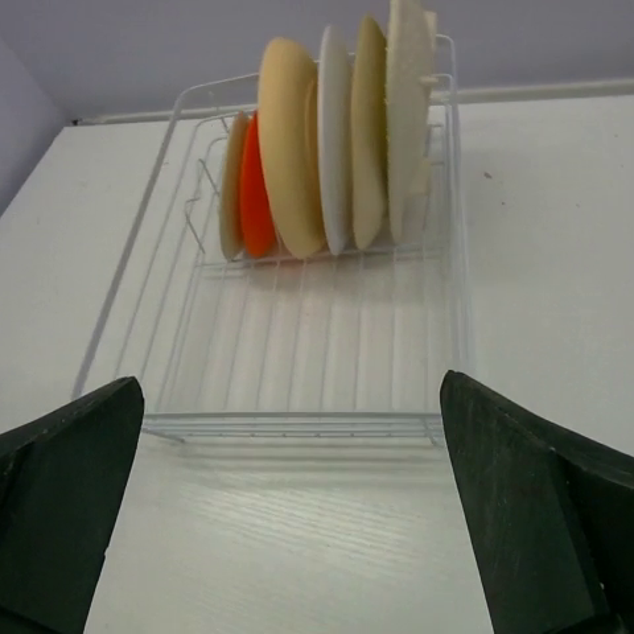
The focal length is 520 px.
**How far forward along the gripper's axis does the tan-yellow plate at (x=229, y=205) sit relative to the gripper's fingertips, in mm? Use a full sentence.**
The fingertips would draw even with the tan-yellow plate at (x=229, y=205) after a forward move of 314 mm.

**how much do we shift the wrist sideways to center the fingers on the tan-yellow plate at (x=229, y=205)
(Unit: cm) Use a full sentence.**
The lateral shift required before the jaws line up with the tan-yellow plate at (x=229, y=205) is 6.7 cm left.

